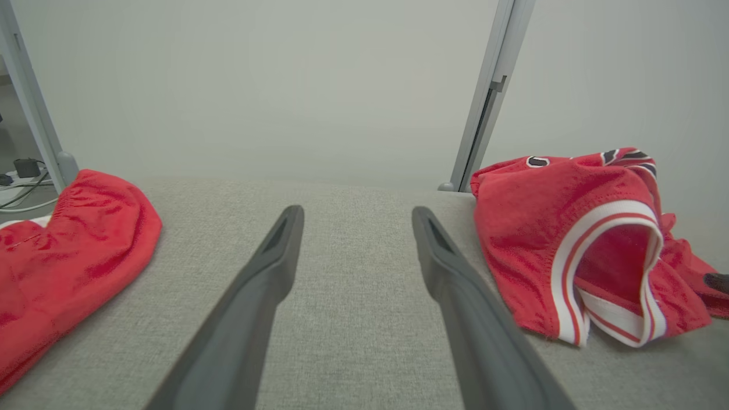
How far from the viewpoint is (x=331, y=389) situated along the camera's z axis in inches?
6.53

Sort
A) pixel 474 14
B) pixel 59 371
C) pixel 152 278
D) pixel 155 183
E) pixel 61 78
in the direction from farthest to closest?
pixel 61 78
pixel 474 14
pixel 155 183
pixel 152 278
pixel 59 371

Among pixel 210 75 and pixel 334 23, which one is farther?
pixel 210 75

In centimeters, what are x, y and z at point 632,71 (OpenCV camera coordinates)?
(57.4, -28.6, 56.9)

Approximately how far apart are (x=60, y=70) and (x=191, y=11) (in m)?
0.337

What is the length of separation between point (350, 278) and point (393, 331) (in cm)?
5.7

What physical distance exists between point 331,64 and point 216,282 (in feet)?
1.629

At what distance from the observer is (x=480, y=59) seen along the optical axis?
568mm

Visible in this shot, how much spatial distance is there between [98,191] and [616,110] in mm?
914

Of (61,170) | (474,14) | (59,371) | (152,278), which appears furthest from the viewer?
(61,170)

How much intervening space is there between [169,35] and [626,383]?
80.8cm

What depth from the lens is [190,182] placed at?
14.76 inches

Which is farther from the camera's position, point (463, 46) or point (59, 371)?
point (463, 46)

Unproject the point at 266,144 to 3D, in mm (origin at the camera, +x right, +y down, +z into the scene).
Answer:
(-232, -143, 664)

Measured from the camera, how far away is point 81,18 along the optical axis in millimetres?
517

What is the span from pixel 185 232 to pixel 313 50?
0.446 m

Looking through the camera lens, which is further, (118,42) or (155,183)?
(118,42)

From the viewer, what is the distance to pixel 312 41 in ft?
1.801

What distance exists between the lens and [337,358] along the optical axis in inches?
7.13

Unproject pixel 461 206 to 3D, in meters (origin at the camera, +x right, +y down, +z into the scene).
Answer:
(0.124, 0.002, 0.366)

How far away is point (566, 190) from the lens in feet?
0.664

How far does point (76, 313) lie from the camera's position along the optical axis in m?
0.173

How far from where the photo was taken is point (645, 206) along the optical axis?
0.569 feet
